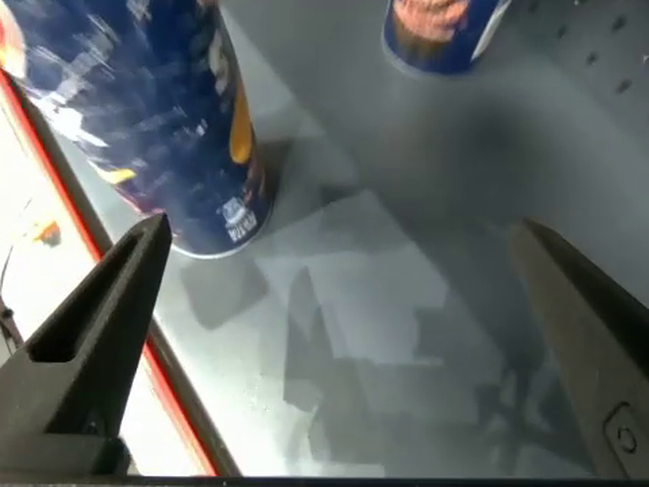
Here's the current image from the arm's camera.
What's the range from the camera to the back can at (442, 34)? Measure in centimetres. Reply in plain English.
The depth of the back can at (442, 34) is 25.0 cm.
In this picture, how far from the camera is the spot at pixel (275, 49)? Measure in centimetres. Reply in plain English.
The depth of the spot at pixel (275, 49) is 30.2 cm.
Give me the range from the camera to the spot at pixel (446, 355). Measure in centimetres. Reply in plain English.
The camera is separated from the spot at pixel (446, 355) by 23.2 cm.
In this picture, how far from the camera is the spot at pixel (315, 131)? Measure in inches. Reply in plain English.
Relative to the camera, the spot at pixel (315, 131) sits at a depth of 11.0 in.
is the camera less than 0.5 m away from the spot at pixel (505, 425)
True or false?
true
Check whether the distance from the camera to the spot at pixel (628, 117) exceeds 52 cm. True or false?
false
